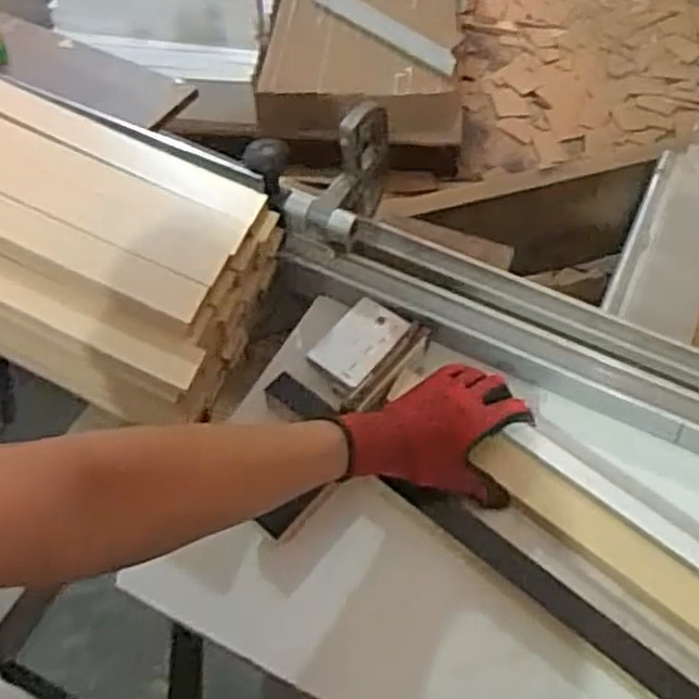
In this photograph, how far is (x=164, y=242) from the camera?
2.429 ft

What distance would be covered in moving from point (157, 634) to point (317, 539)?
3.018ft

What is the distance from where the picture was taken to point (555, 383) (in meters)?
0.767

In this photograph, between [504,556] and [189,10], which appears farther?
[189,10]

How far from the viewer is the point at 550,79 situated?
7.422ft

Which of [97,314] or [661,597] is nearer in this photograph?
[661,597]

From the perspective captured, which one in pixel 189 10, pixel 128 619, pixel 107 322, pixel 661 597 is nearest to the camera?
pixel 661 597

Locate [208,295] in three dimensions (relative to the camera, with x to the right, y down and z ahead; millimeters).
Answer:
(-124, -53, 720)

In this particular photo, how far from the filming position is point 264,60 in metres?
2.054

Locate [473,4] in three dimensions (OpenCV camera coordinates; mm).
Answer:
(421, -1174, 2451)

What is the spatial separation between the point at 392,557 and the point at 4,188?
51.0cm

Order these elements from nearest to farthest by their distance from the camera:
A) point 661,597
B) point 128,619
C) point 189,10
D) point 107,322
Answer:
1. point 661,597
2. point 107,322
3. point 128,619
4. point 189,10

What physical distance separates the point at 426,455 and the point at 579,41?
2127 mm

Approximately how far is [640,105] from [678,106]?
0.112 metres

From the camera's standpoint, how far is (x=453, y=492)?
68.8 cm

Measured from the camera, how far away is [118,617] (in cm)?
152.5

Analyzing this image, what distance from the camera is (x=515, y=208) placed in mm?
1732

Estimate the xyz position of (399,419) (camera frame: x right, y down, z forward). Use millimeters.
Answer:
(47, 58, 688)

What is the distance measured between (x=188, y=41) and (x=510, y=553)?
6.073 ft

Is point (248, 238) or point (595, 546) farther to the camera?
point (248, 238)

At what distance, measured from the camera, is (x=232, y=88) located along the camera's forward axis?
75.50 inches

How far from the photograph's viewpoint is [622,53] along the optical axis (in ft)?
7.583

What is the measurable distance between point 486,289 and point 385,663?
0.350 m
